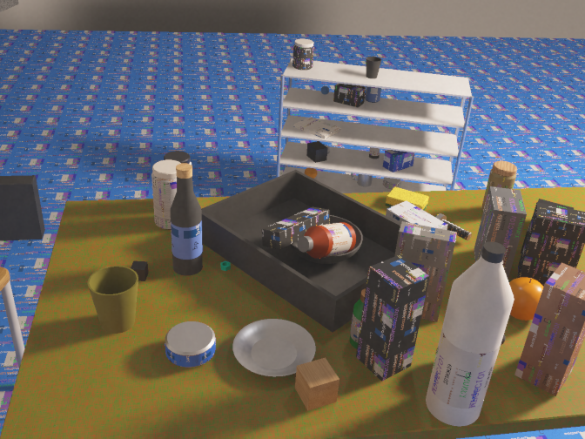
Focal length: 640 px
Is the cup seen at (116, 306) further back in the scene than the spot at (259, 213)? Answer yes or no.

no

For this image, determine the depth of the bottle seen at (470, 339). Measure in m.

approximately 0.92 meters

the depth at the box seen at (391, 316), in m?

approximately 1.01 meters

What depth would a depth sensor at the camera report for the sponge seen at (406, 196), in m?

approximately 1.57 meters

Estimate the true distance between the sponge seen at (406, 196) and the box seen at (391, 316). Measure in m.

approximately 0.61 meters

